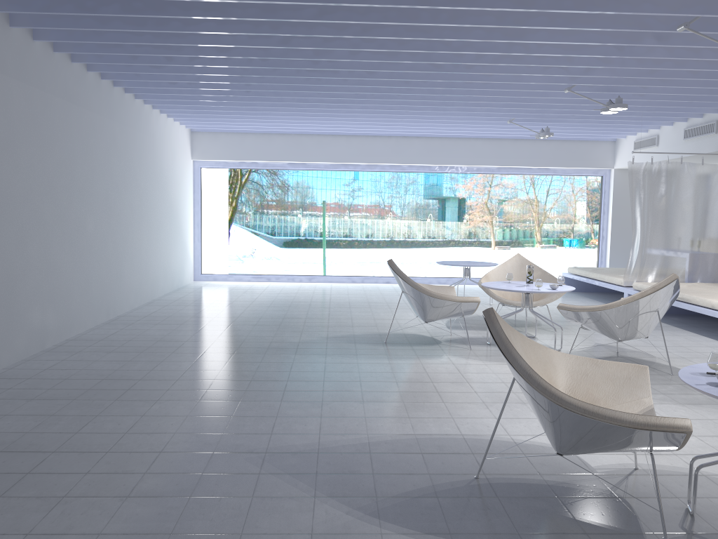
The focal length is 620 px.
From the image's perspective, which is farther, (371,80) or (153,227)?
(153,227)

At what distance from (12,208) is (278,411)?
2620mm

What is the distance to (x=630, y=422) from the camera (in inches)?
83.8

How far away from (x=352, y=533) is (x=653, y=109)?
275 inches

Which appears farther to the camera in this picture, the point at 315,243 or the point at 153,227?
the point at 315,243

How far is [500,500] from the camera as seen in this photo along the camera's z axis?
99.5 inches

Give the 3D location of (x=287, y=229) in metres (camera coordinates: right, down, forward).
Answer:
(-1.39, -0.77, 12.06)

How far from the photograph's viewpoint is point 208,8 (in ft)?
13.8

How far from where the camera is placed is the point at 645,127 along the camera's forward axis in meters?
8.92

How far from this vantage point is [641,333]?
15.8 ft

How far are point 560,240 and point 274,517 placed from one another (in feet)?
35.8

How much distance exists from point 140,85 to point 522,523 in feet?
19.5

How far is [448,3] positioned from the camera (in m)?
3.90

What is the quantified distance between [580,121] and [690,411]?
5.68m

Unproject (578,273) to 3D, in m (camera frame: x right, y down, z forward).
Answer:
(3.28, 0.06, 9.28)

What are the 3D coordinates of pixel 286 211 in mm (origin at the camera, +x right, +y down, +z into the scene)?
(-1403, -1118, 12023)

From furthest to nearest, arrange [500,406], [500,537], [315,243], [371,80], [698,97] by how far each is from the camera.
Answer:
1. [315,243]
2. [698,97]
3. [371,80]
4. [500,406]
5. [500,537]

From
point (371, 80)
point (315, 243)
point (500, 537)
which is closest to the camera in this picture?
point (500, 537)

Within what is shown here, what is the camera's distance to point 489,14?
4.26 meters

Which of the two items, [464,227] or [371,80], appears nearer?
[371,80]

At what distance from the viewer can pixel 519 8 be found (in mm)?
3921

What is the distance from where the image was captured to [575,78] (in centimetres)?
605

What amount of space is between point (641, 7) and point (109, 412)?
13.4ft
